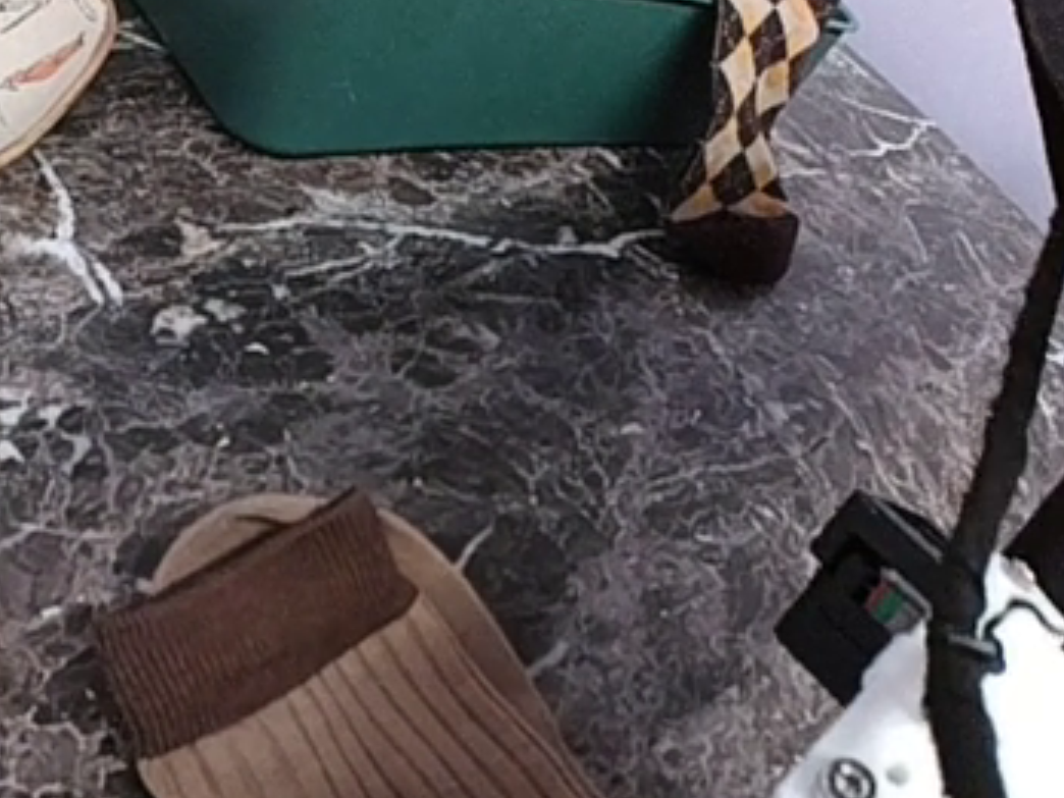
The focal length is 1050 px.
Which way in the image, up or down, should the robot move the brown cuff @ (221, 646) to put it at the green tray @ (350, 4)?
up
Is the brown cuff too wide for fingers limited to a 0.045 m opening? Return a boolean.
False
